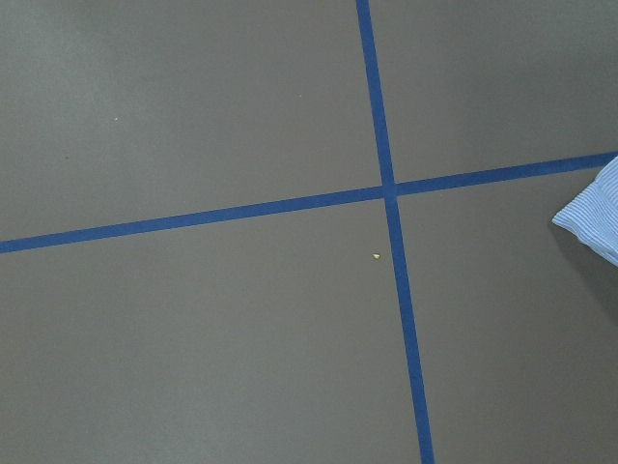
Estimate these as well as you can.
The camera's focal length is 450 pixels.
point (538, 314) depth estimate	34.0 centimetres
point (328, 23) z-depth	36.2 centimetres
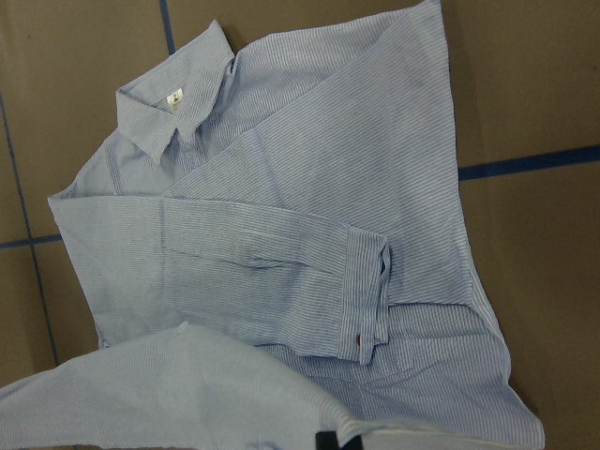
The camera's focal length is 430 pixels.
point (354, 337) depth estimate	37.8 centimetres
point (327, 113) z-depth	36.8 centimetres
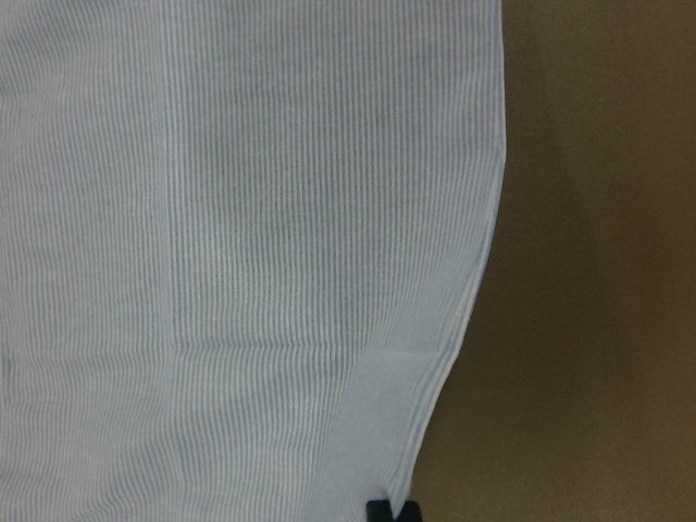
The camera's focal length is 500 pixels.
point (438, 335) depth estimate	20.3 centimetres
point (606, 400) z-depth	20.4 centimetres
